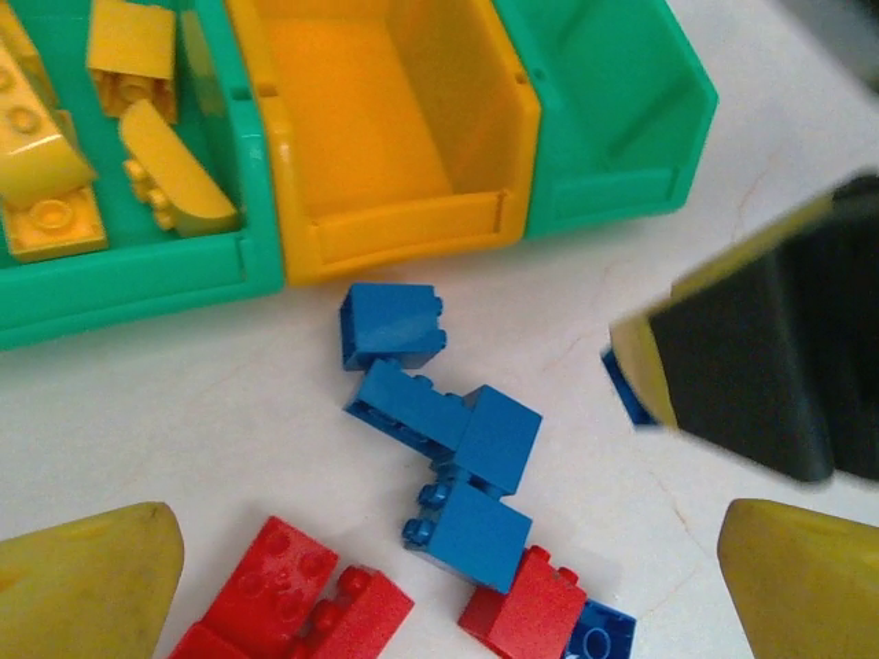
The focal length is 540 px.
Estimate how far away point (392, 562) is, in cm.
23.2
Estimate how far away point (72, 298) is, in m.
0.188
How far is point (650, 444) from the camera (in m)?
0.297
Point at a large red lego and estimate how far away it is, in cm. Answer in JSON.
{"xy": [526, 623], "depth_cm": 21.2}
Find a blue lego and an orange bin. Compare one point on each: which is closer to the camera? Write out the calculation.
Blue lego: pixel (389, 321), depth ≈ 23.4 cm
Orange bin: pixel (398, 103), depth ≈ 31.0 cm
Compare the depths: 23.4 < 31.0
Closer: blue lego
